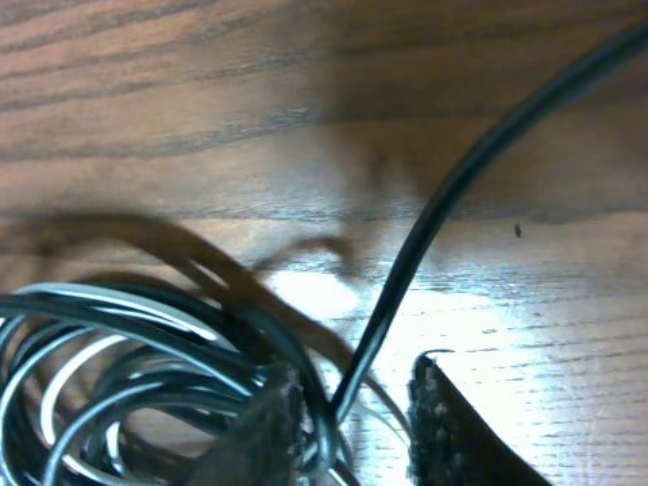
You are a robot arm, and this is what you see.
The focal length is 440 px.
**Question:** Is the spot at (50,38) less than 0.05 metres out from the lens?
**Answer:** no

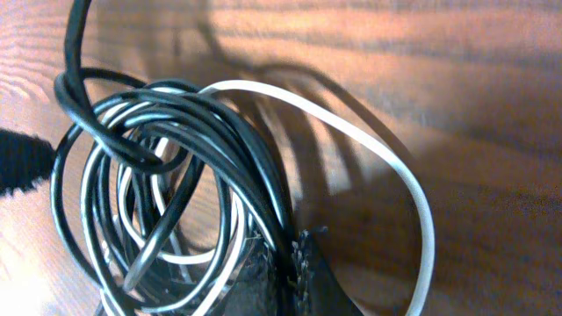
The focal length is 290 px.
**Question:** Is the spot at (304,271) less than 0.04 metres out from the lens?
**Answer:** no

